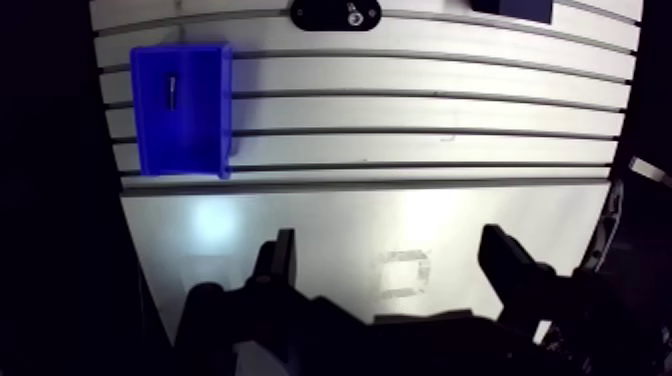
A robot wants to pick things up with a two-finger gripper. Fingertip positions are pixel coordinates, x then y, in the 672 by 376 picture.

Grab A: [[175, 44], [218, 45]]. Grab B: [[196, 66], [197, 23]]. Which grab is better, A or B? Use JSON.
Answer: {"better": "B", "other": "too_narrow"}

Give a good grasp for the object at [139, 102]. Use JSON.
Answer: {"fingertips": [[215, 114], [237, 115]]}

